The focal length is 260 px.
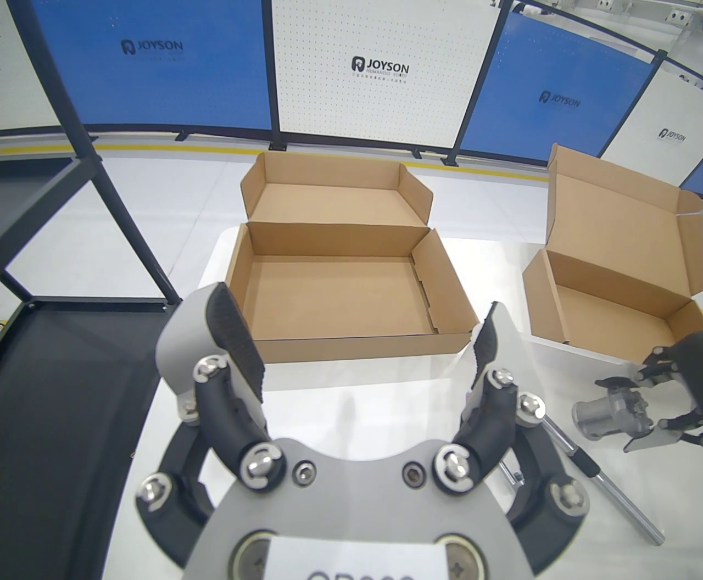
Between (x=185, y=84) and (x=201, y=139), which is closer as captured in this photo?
(x=185, y=84)

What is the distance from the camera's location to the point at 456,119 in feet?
6.456

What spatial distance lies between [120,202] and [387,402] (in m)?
0.490

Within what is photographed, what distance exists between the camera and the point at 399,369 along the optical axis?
0.357 metres

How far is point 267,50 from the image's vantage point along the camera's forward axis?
5.079 ft

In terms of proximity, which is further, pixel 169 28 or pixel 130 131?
pixel 130 131

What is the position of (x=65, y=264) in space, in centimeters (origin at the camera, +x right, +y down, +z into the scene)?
(-124.3, -12.1, 107.8)

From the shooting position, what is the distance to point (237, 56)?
1552 millimetres

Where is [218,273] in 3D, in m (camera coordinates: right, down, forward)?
(-0.214, -0.030, 0.432)

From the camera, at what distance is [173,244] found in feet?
4.139

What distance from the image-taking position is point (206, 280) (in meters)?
0.418

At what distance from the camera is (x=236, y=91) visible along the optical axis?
66.85 inches

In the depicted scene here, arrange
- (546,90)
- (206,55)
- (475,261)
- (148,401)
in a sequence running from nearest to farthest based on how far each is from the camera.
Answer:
(148,401) → (475,261) → (206,55) → (546,90)

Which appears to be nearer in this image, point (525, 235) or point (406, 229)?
point (406, 229)

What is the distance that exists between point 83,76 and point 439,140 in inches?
99.66

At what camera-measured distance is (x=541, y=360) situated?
0.347 metres

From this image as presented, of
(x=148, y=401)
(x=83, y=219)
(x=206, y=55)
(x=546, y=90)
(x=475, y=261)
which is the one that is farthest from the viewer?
(x=546, y=90)

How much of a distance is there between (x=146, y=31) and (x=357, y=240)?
2099 millimetres

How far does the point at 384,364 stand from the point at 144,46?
91.27 inches

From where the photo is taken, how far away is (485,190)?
1994mm

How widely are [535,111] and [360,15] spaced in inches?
58.02

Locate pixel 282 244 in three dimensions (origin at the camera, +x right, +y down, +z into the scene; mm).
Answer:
(-113, -83, 459)

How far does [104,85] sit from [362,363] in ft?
8.170
